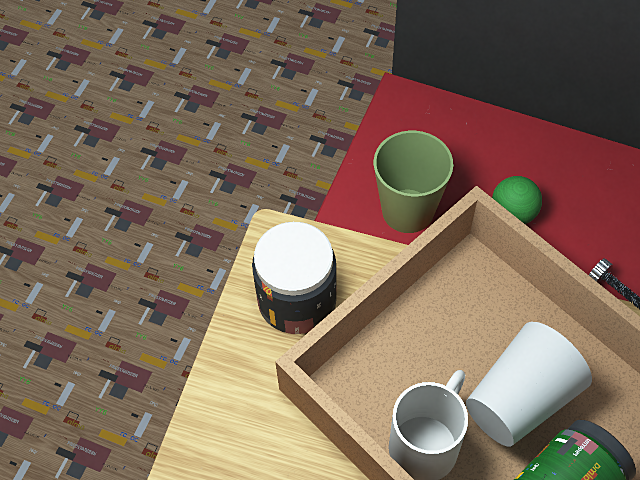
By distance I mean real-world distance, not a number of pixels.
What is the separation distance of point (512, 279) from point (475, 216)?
0.270ft

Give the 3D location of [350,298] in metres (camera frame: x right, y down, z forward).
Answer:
(0.032, 0.060, 1.029)

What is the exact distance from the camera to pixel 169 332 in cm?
212.4

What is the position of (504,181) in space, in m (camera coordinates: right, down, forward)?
(0.210, -0.066, 1.131)

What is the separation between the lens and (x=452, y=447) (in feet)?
3.042

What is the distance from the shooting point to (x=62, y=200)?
2.296 m

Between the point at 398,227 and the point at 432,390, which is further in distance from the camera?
the point at 398,227

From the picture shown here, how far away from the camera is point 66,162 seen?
234.9 centimetres

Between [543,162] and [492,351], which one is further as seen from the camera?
[543,162]

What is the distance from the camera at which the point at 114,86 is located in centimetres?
246.0

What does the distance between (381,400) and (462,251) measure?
20.4cm

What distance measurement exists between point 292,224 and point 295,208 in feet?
4.056

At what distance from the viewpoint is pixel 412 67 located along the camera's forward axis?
1349 mm

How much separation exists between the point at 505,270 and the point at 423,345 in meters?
0.133

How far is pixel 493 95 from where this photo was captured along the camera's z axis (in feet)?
4.370

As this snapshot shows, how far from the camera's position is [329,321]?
40.03 inches
